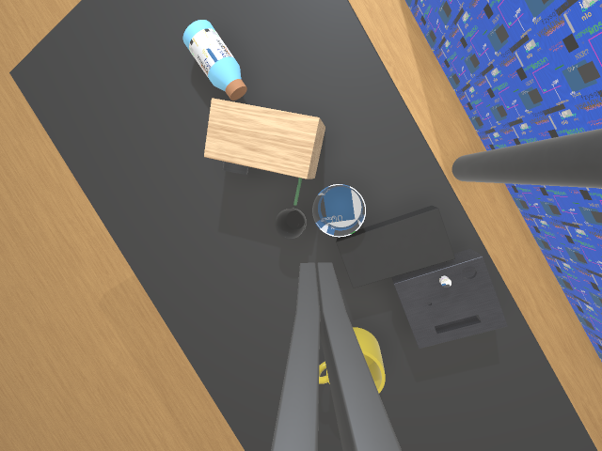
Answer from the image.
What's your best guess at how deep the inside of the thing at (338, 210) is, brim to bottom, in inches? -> 2.0
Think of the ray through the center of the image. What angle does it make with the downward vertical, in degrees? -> 14
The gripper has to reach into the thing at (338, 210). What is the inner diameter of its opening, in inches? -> 2.8
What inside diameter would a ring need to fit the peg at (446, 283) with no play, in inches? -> 0.5
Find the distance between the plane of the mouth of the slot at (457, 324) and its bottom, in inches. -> 0.6
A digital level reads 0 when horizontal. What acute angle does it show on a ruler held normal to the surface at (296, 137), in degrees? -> 90
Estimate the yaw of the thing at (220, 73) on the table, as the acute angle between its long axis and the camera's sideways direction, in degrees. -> 55
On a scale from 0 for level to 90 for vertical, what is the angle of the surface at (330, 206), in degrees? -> 0
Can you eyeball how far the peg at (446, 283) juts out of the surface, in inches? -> 0.4
